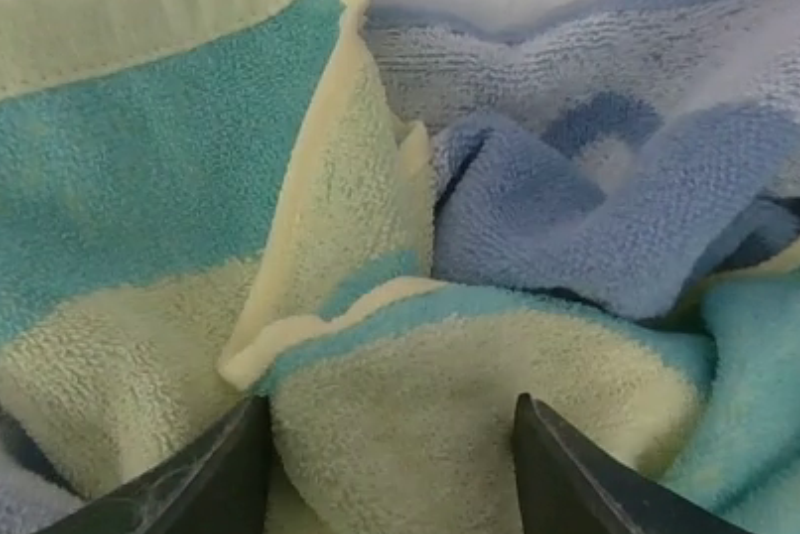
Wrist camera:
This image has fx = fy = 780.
(1) How far apart are the jaw tips and the towel at <626, 149> in cm?
Solution: 7.8 cm.
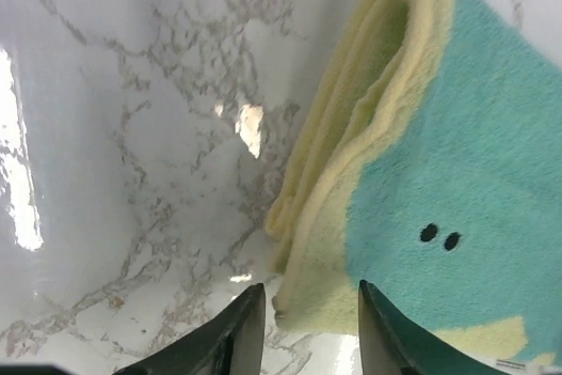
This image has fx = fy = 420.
(2) How far apart are the jaw tips and the towel at <486, 197> in cm?
Solution: 8.0 cm.
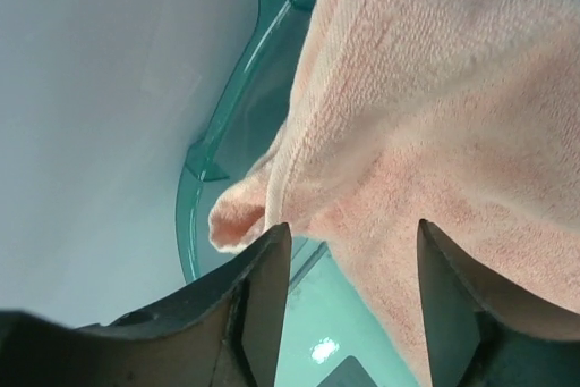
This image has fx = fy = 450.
(3) How far apart are the jaw tips and the towel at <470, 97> in cm?
Solution: 6.0 cm.
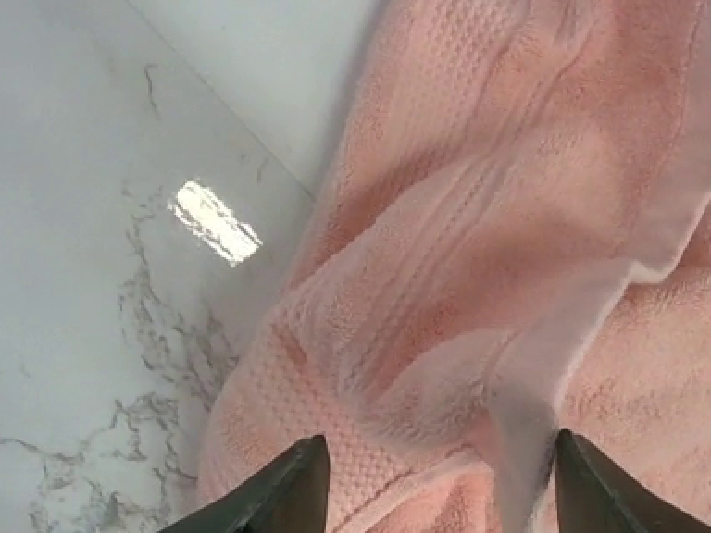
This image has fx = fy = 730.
(4) How far apart are the jaw tips and the pink towel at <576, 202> in cm?
Solution: 11.2 cm.
